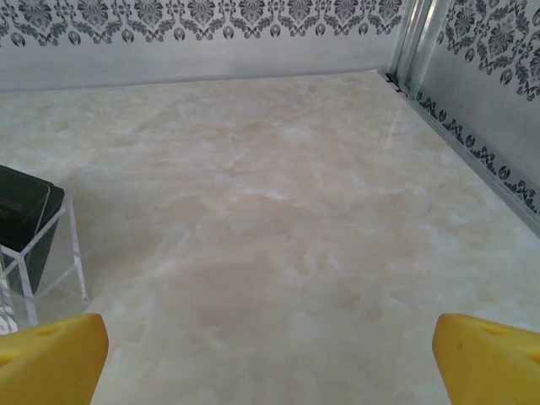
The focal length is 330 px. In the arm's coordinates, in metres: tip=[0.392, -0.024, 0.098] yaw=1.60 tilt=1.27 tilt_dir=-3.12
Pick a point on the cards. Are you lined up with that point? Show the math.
Cards: at (21, 211)
Where the gripper would land if lowered straight down: below the picture
Offset right in the picture ≈ -0.121 m
Offset up in the picture ≈ 0.072 m
Picture right, in the arm's axes = (cos(yaw), sin(yaw)) = (cos(1.60), sin(1.60)) = (-0.029, 1.000)
Picture up, in the arm's axes = (-sin(yaw), cos(yaw)) = (-1.000, -0.029)
Move = offset right · picture right + offset up · picture up = -0.121 · (-0.029, 1.000) + 0.072 · (-1.000, -0.029) = (-0.068, -0.123) m
New position = tip + move = (0.392, -0.024) + (-0.068, -0.123) = (0.324, -0.147) m
Distance to move = √((-0.068)² + (-0.123)²) = 0.141 m
Lined up (within 0.02 m)? 0.141 ≥ 0.02, so no
